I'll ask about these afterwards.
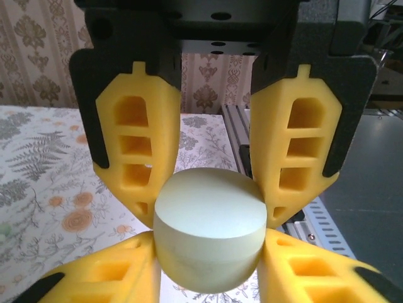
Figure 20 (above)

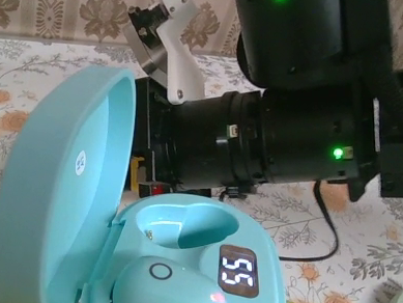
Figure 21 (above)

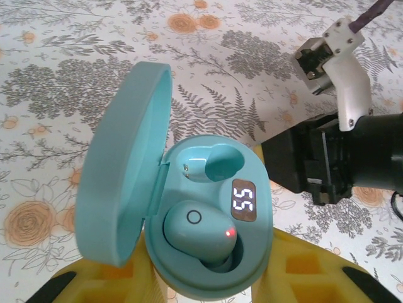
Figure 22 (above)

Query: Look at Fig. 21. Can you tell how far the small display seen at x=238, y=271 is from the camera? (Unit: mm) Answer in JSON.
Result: {"value_mm": 83}
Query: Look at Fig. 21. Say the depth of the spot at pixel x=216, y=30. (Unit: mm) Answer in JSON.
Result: {"value_mm": 628}
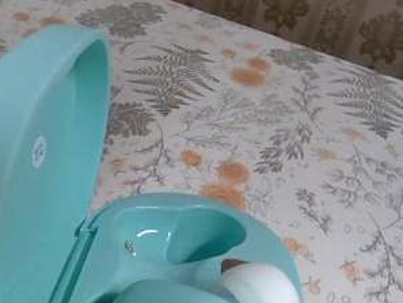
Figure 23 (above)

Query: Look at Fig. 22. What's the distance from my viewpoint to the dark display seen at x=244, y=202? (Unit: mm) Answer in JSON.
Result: {"value_mm": 79}
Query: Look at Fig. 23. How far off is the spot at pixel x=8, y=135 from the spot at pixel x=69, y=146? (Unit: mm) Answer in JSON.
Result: {"value_mm": 38}
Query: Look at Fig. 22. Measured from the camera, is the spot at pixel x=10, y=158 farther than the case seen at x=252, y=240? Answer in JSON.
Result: {"value": true}
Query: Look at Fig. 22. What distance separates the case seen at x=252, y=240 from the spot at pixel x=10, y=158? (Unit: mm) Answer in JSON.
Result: {"value_mm": 256}
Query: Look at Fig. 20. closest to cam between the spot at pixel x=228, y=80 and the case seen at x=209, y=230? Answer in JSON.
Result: {"value": "case seen at x=209, y=230"}
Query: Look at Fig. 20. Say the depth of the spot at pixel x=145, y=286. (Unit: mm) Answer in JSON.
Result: {"value_mm": 68}
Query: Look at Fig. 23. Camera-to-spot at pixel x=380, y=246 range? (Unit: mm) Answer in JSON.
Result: {"value_mm": 428}
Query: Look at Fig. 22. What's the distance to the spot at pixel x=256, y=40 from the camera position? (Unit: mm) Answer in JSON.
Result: {"value_mm": 363}
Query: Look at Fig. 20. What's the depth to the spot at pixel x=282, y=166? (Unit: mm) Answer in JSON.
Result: {"value_mm": 83}
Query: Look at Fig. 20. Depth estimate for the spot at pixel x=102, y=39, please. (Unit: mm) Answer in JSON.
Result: {"value_mm": 68}
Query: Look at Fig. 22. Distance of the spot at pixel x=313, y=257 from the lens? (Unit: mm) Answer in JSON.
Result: {"value_mm": 68}
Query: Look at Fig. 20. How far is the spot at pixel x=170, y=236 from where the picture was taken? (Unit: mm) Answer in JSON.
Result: {"value_mm": 73}
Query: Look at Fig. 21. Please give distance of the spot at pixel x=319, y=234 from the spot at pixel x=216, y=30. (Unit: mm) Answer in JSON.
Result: {"value_mm": 360}
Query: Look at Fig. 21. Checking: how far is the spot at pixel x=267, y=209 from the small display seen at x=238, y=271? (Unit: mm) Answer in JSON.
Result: {"value_mm": 328}
